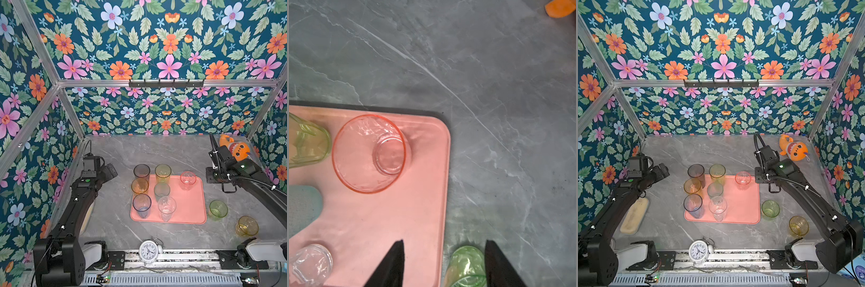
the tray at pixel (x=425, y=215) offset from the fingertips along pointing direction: 15 cm.
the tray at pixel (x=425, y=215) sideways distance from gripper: Left 2 cm.
